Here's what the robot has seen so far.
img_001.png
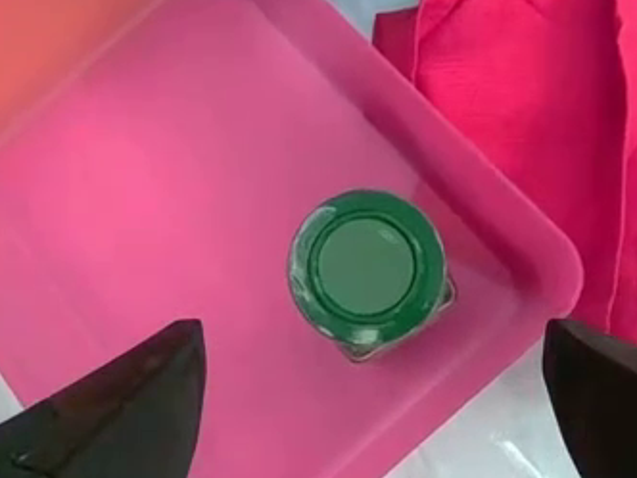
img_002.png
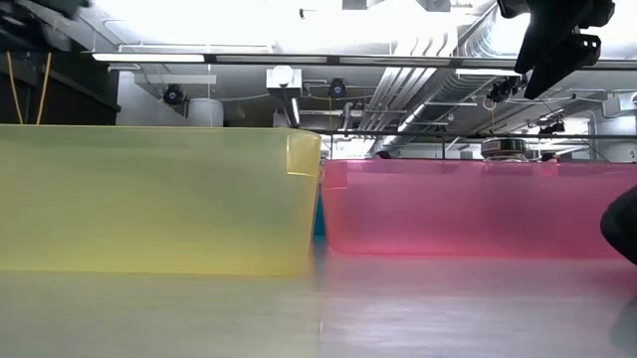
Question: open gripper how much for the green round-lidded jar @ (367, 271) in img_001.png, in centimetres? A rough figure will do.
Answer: 4

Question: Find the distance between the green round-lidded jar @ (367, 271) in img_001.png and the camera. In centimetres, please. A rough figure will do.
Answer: 17

